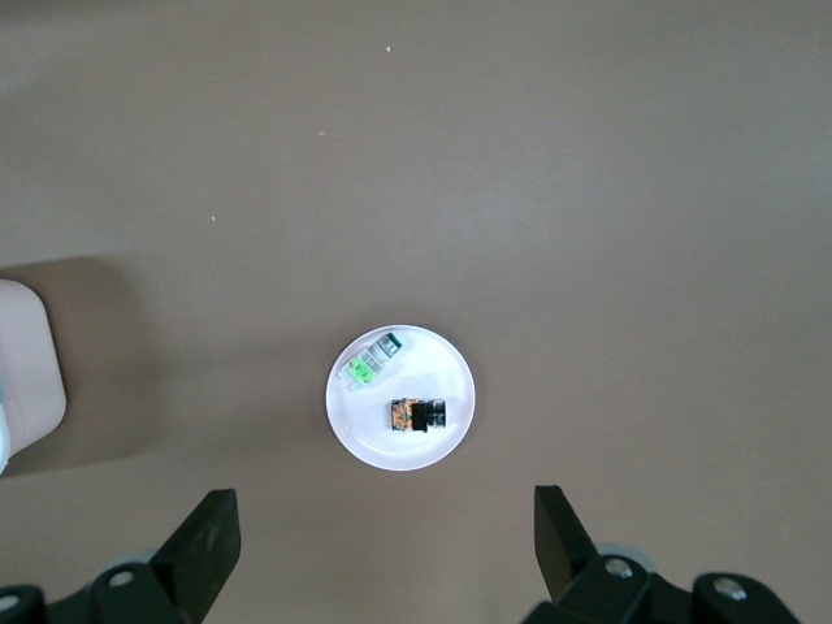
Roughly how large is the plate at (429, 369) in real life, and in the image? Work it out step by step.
Actual span ≈ 18.4 cm
Edges: (326, 397), (475, 397)
Span in the image = 475 - 326 = 149 px
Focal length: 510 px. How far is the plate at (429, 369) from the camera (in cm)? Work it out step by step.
Distance from the camera = focal length * actual span / span in the image = 510 * 18.4 / 149 = 63.0 cm
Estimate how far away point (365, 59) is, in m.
0.60
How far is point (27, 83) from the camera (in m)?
0.59
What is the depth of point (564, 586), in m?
0.12
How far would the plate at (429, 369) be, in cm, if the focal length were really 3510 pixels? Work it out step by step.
Distance from the camera = focal length * actual span / span in the image = 3510 * 18.4 / 149 = 433.4 cm
